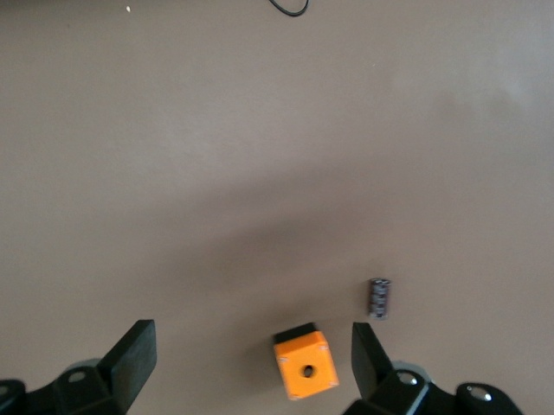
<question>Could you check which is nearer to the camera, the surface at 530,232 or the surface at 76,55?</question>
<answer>surface at 76,55</answer>
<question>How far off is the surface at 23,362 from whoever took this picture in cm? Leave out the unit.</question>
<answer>49.0</answer>
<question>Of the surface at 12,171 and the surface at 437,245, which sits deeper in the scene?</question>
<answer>surface at 437,245</answer>
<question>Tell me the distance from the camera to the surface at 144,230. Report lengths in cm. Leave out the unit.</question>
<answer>49.0</answer>
